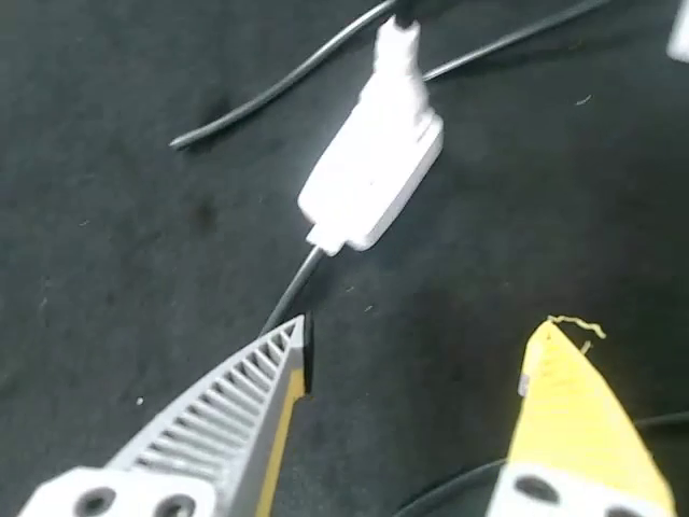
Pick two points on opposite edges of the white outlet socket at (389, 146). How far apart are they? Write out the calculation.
True size ≈ 3.3 cm
Edge pixels: (343, 125), (430, 166)
Size in the image = √((430 - 343)² + (166 - 125)²) = 96 px
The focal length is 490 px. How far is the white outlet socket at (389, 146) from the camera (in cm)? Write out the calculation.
Depth = focal length × true size / size in the image = 490 × 3.3 / 96 = 16.8 cm
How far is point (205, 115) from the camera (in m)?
0.206
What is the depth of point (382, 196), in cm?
15.9
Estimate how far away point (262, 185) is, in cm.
19.1
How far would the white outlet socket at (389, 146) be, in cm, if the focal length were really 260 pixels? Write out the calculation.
Depth = focal length × true size / size in the image = 260 × 3.3 / 96 = 8.9 cm
